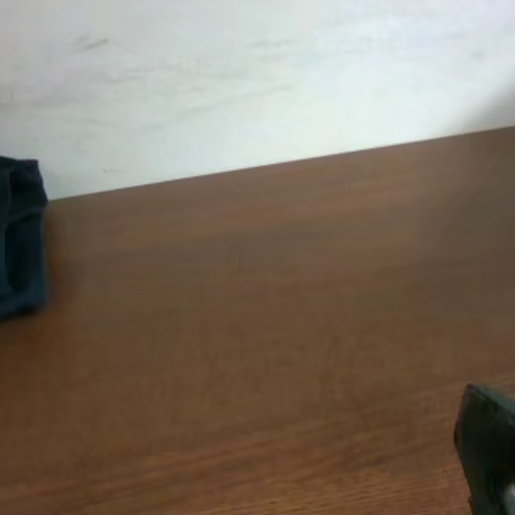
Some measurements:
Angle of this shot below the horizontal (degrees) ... 33 deg
